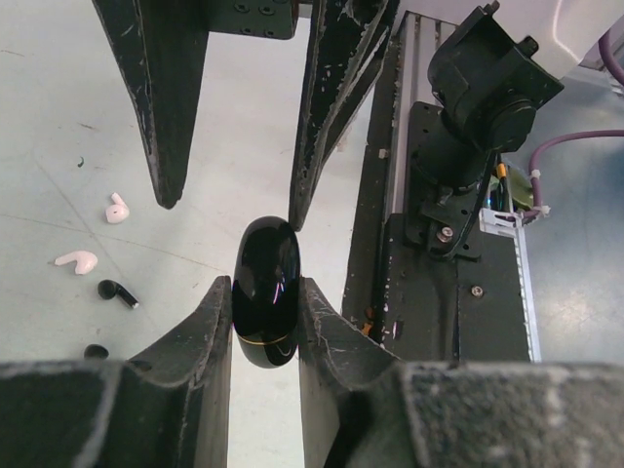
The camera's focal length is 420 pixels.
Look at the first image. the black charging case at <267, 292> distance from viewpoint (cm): 13.7
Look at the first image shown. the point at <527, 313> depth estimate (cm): 36.4
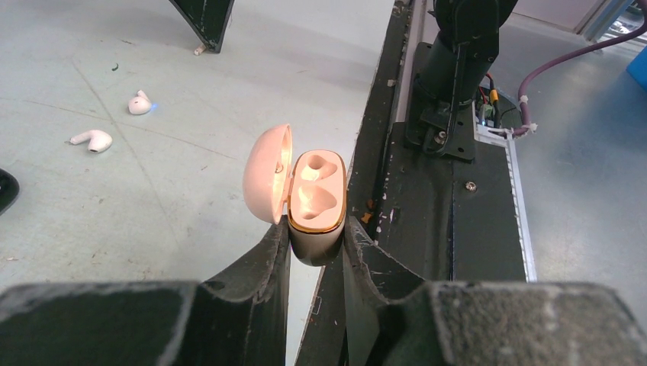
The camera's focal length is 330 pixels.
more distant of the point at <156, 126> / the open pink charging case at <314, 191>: point at <156, 126>
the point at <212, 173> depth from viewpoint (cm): 26.6
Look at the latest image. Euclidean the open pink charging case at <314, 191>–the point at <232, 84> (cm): 24.8
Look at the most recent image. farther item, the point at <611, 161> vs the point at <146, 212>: point at <611, 161>
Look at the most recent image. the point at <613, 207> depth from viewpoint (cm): 31.4
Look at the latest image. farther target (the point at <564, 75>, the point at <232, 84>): point at <564, 75>
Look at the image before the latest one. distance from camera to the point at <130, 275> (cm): 31.0
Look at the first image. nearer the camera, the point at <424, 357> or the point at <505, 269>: point at <424, 357>
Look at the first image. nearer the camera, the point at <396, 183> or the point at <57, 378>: point at <57, 378>
